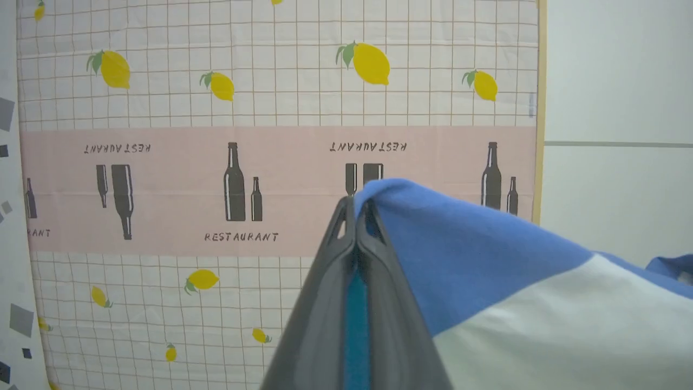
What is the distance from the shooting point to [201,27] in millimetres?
450

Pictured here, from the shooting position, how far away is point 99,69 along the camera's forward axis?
1.478 ft

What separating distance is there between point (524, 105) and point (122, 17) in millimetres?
746

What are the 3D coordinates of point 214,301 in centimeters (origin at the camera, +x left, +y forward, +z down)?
(26.0, 51.4, 23.2)

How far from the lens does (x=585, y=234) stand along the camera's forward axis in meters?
0.753

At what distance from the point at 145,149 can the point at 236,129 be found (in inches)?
6.99

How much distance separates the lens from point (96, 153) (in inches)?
18.78

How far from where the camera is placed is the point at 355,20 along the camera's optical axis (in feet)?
1.472

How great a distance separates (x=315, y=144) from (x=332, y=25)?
205 millimetres

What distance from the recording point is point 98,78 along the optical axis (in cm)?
45.6

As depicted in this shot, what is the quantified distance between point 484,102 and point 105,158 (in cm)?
70.5

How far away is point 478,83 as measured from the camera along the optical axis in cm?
45.9

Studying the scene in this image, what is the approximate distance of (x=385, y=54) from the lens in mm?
443

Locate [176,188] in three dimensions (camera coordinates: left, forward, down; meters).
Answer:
(0.317, 0.486, 0.008)

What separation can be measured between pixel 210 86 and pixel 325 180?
0.856 ft

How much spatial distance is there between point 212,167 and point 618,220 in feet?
3.589

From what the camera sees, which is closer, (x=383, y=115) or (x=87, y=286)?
(x=383, y=115)

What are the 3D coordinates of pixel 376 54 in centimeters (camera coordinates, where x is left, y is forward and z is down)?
(-5.2, 44.2, -21.9)

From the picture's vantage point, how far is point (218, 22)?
1.476 feet
